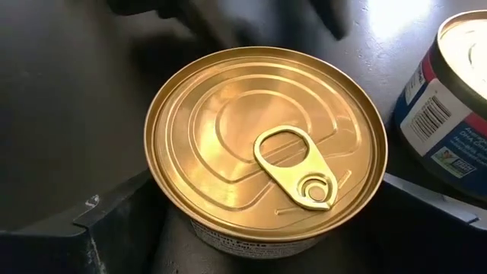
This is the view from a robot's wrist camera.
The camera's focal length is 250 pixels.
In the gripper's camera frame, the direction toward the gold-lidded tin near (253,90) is up.
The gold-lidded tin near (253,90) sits 9 centimeters from the camera.
